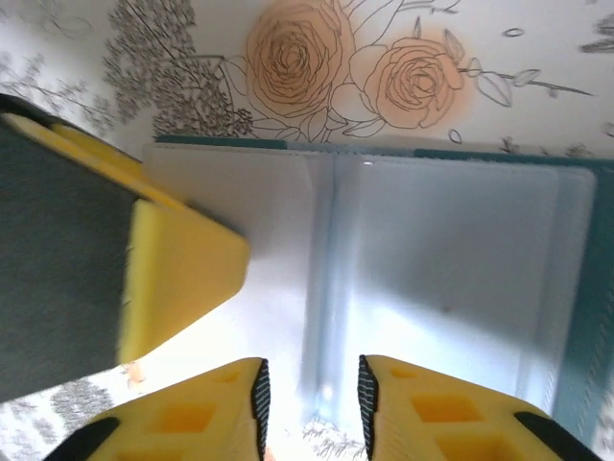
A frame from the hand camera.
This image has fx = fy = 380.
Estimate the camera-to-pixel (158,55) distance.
5.9 inches
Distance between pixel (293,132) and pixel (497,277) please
3.1 inches
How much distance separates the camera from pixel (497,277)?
4.2 inches
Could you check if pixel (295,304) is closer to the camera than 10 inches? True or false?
true
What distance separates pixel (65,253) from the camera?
2.8 inches
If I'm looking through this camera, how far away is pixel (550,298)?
4.0 inches
